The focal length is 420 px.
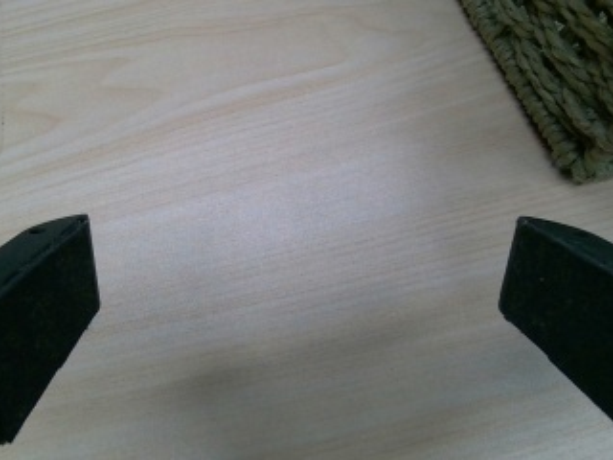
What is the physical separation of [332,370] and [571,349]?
0.061 metres

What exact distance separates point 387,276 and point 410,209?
0.95 inches

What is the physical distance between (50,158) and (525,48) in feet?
0.558

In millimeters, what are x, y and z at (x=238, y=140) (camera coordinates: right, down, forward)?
(-25, -32, 149)

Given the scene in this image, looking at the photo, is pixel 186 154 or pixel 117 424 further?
pixel 186 154

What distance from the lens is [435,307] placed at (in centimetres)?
12.7

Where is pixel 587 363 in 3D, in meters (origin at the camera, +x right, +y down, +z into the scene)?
(0.049, 0.023, 0.076)

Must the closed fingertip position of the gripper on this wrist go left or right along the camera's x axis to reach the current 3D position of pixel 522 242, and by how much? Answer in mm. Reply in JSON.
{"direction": "right", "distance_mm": 45}

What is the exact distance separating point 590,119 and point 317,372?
0.106 m

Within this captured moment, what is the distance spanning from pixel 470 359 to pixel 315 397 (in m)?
0.045

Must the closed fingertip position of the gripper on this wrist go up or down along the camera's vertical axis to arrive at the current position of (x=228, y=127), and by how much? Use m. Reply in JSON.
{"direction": "up", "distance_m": 0.040}

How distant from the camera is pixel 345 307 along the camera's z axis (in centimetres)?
12.7

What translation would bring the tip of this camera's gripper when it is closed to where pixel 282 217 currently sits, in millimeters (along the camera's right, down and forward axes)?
(-8, -6, 26)

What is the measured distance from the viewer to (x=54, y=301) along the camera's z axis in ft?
0.237

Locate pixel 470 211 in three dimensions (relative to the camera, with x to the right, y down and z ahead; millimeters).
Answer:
(52, -6, 138)

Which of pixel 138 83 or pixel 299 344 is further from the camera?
pixel 138 83

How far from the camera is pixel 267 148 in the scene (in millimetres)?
148

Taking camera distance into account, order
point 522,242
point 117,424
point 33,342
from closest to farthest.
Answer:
point 33,342 → point 522,242 → point 117,424

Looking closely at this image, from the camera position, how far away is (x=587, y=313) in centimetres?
7.6

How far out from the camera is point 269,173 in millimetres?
144

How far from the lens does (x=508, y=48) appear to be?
150mm

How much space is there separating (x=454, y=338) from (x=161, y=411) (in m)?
0.087

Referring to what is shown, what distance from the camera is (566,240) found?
0.081 meters

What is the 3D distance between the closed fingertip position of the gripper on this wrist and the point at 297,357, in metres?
0.037

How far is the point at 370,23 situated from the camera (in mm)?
167

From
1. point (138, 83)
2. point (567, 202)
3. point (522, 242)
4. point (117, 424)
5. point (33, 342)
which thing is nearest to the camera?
point (33, 342)

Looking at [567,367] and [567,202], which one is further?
[567,202]
